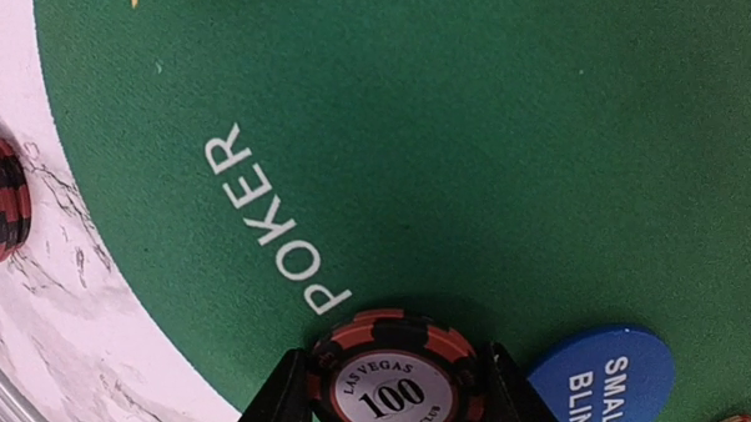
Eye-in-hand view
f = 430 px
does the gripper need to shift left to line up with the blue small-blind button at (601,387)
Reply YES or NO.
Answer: NO.
